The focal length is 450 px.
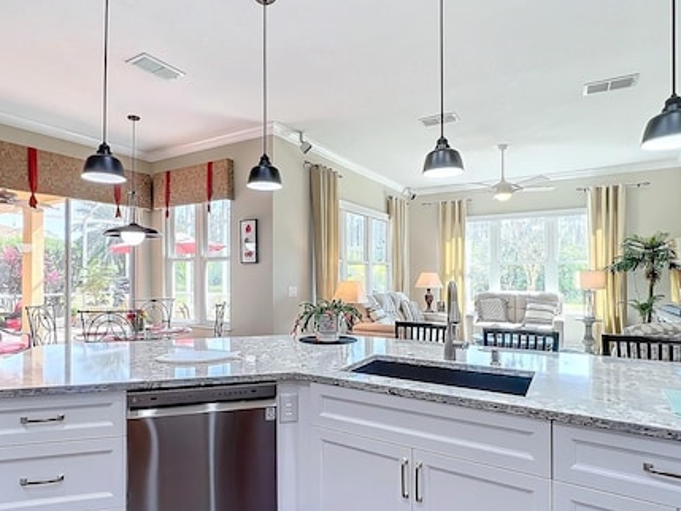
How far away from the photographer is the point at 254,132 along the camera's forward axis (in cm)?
520

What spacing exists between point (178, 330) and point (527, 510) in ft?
14.6

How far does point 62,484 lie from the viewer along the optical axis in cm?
173

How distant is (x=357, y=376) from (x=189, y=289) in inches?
179

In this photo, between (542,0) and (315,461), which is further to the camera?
(542,0)

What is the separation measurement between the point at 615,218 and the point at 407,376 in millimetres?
6712

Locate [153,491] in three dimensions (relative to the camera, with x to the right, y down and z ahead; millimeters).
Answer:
(-795, 998, 1829)

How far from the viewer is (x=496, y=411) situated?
1.55 metres

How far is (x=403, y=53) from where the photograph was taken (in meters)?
3.54

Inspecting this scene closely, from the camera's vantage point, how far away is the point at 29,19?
2.93 m

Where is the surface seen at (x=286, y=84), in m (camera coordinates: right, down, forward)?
(-0.49, -1.50, 4.05)

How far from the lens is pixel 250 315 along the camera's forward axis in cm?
525

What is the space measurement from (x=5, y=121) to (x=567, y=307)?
8356 millimetres

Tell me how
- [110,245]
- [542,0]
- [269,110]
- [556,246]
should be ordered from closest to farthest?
[542,0]
[269,110]
[110,245]
[556,246]

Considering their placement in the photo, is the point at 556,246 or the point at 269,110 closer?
the point at 269,110

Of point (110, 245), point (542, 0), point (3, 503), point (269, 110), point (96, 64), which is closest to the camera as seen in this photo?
point (3, 503)

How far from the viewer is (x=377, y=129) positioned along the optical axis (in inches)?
211

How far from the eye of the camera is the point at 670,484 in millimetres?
1290

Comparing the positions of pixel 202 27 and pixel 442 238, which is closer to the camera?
pixel 202 27

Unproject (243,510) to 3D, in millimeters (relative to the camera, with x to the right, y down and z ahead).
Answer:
(-437, 1141, 1949)

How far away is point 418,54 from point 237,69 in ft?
4.74

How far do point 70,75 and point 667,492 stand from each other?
15.0ft

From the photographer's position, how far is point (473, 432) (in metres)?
1.60
